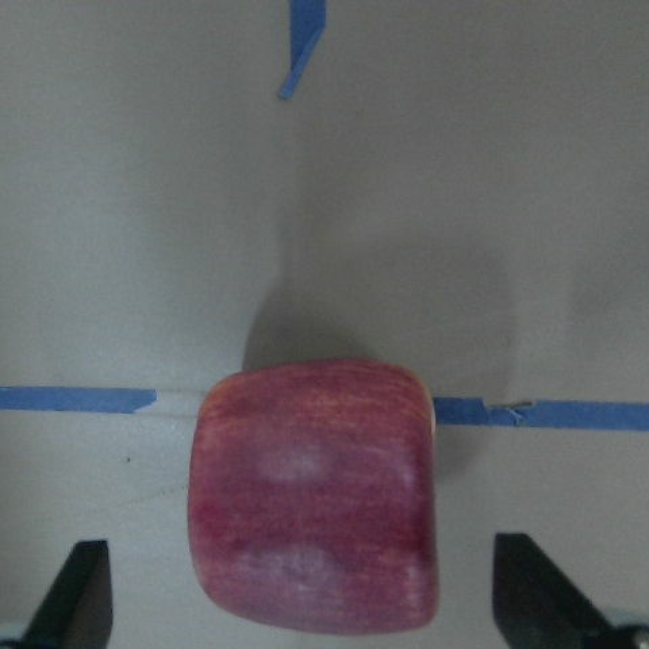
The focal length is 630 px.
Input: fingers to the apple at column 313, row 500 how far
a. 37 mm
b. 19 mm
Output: b. 19 mm
